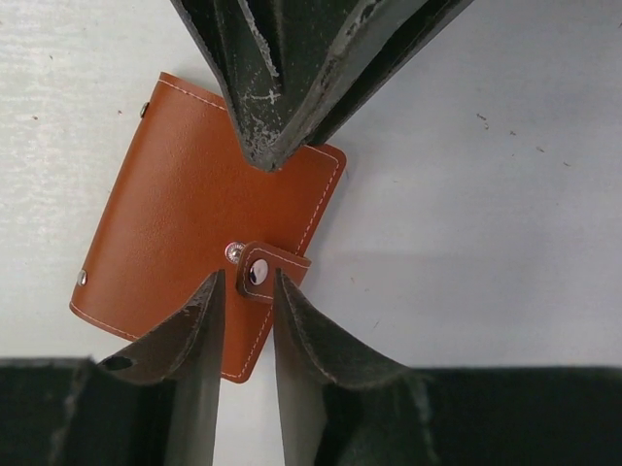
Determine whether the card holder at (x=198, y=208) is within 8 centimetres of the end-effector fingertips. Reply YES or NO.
YES.

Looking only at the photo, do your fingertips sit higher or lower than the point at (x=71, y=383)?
Higher.

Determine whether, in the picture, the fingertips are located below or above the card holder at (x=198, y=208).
Below.

